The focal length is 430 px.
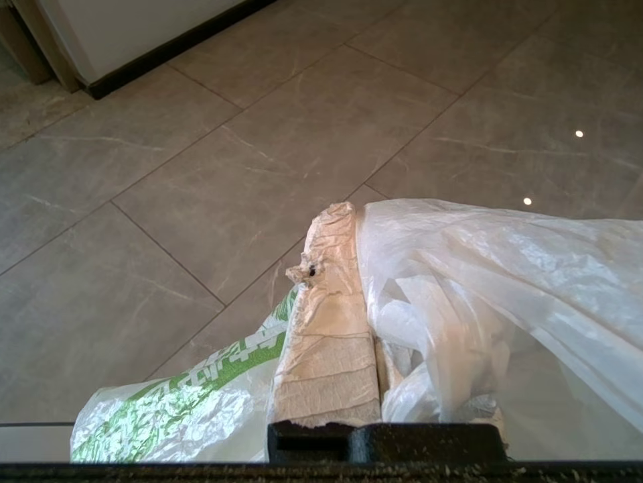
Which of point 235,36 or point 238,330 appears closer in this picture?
point 238,330

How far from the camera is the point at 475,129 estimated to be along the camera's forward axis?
1076mm

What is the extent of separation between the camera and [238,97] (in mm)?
1186

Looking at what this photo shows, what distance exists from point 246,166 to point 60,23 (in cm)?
58.2

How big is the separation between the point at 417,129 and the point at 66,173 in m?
0.86

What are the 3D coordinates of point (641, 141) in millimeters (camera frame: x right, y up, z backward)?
(773, 242, -1038)

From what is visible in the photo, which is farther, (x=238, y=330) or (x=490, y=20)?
(x=490, y=20)

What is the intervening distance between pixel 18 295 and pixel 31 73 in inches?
29.30

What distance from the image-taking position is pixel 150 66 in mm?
1271

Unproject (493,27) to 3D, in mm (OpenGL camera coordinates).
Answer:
(540, 669, -1350)

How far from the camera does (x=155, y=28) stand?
1.23m

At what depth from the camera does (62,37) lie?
42.40 inches

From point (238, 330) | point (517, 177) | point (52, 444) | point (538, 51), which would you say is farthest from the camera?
point (538, 51)

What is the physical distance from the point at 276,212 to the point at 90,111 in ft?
2.15

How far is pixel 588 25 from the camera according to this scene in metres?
1.35

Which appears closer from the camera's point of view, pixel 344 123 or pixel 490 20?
pixel 344 123

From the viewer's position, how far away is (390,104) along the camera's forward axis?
3.752 ft

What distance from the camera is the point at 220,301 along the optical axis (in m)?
0.82

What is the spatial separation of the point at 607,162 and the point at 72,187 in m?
1.25

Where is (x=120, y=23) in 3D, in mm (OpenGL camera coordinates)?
(-539, 583, -1150)

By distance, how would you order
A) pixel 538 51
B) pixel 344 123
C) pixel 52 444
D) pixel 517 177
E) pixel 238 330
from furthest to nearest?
pixel 538 51 → pixel 344 123 → pixel 517 177 → pixel 238 330 → pixel 52 444

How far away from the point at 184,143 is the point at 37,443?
78.8 centimetres

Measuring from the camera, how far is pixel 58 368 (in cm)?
75.1
